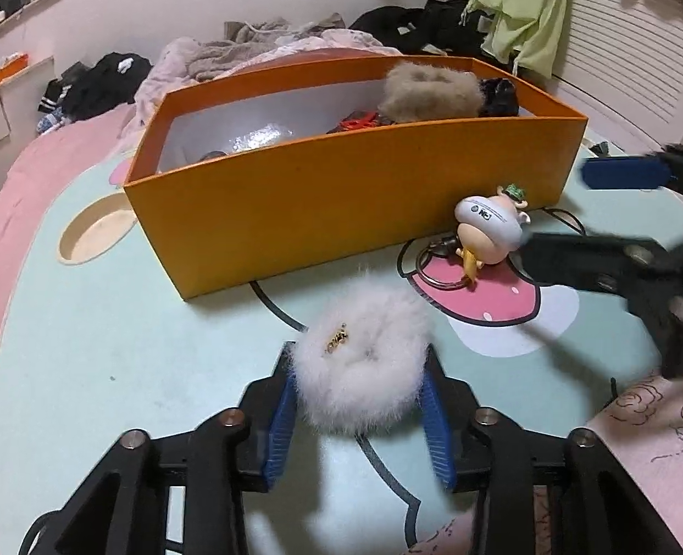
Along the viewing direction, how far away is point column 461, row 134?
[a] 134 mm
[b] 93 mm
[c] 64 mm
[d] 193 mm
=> [a]
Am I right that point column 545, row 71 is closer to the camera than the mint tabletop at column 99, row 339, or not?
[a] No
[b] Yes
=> [a]
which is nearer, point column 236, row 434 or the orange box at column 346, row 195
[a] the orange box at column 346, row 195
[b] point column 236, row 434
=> [b]
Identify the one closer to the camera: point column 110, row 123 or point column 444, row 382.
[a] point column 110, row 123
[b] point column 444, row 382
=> [b]
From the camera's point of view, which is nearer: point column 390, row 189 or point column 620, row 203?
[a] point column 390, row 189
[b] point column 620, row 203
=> [a]
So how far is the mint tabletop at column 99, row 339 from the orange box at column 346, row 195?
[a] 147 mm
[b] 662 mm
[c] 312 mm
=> [a]
